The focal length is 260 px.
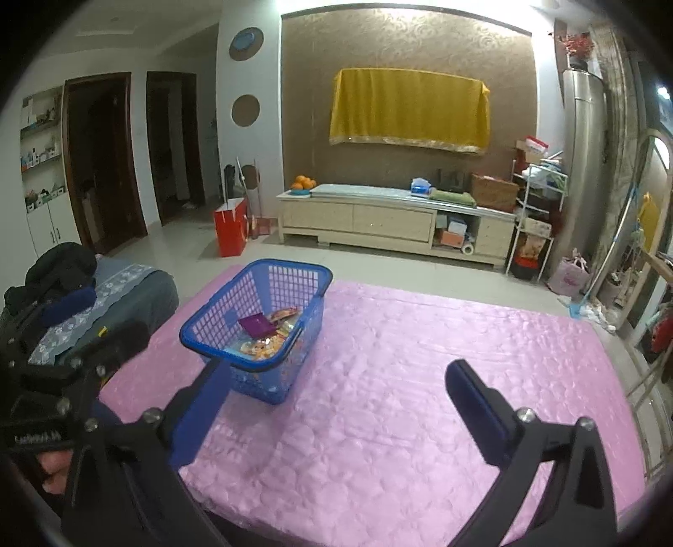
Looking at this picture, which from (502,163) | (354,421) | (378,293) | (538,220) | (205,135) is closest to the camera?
(354,421)

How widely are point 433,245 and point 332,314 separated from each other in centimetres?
135.9

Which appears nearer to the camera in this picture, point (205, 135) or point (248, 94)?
point (248, 94)

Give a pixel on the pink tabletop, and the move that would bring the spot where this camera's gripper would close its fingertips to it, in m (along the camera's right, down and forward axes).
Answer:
[421, 358], offset (0.156, 0.099, 0.325)

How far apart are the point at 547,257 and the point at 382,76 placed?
1.734 meters

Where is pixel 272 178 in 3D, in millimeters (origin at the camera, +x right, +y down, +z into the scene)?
(-564, -936, 2060)

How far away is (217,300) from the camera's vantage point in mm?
409

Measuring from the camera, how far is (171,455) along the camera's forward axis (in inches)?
2.22

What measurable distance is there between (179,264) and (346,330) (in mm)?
1767

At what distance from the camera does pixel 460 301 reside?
600 millimetres

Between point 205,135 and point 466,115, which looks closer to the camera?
point 466,115

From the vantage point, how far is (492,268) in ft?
5.341

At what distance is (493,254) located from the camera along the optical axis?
1.572m

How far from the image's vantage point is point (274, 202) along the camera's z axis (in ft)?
7.186

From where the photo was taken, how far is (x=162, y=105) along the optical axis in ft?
8.414

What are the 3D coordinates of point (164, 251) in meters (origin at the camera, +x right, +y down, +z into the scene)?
(-1.577, -0.313, 1.956)

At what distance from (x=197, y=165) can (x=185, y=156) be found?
0.313 meters

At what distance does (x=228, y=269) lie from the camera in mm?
745
